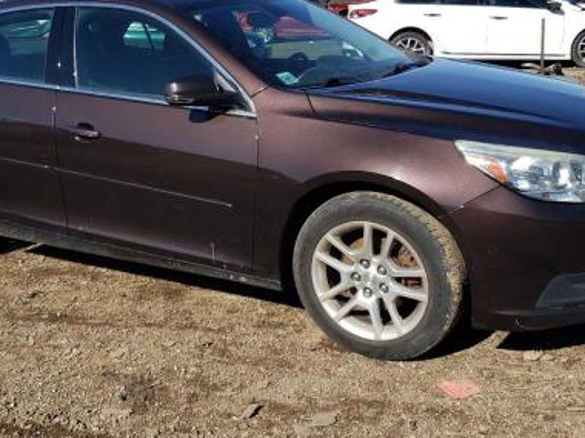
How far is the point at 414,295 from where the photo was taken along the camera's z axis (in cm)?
354

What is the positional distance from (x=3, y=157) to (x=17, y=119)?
0.25m

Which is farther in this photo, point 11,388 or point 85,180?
point 85,180

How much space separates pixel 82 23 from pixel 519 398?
113 inches

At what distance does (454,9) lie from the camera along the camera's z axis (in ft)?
43.5

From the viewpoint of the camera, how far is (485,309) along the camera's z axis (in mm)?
3441

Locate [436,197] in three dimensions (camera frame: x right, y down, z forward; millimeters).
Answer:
(581, -88, 3364)

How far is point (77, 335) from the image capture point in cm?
406

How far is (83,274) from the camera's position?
16.1 ft

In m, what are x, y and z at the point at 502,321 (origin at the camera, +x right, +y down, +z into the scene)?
(0.86, 0.42, 3.43)

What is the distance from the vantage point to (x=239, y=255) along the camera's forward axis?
3925mm

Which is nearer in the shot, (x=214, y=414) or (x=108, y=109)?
(x=214, y=414)

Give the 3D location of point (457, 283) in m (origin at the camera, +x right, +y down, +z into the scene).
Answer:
(0.68, 0.26, 3.43)

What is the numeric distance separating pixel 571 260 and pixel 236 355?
1522 millimetres

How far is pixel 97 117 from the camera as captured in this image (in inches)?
164

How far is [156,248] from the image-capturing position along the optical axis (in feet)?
13.6

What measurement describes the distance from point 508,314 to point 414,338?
16.1 inches

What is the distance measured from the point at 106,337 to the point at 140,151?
0.92 meters

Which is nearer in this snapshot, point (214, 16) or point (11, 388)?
point (11, 388)

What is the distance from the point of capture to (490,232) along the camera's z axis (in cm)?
331

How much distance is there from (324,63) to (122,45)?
41.5 inches
